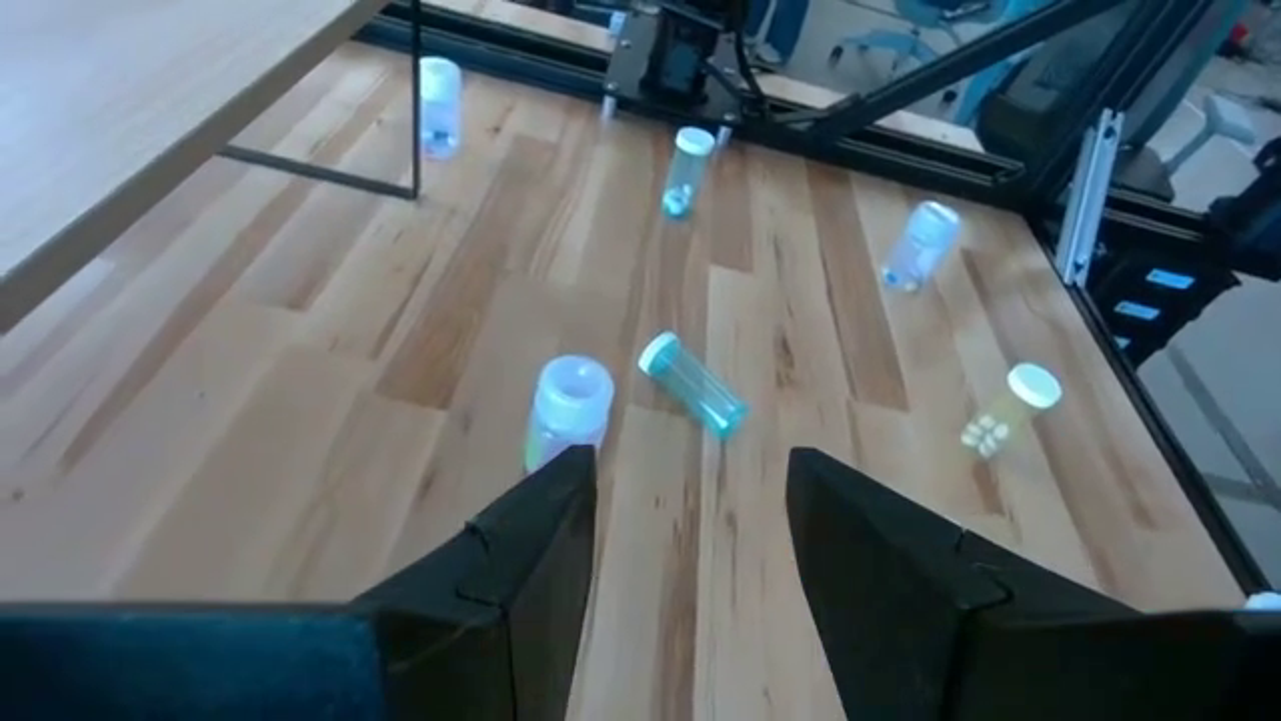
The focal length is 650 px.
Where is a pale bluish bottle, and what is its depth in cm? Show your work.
Pixel: (669, 363)
Opposite edges: (650, 345), (735, 427)
Apparent span = √((735 - 650)² + (427 - 345)²) = 118 px
Physical span ≈ 6.4 cm
Distance from the camera = focal length · physical span / apparent span = 650 · 6.4 / 118 = 35.3 cm
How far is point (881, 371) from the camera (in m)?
0.422
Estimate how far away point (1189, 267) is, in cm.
64.9
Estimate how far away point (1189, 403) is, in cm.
199.0
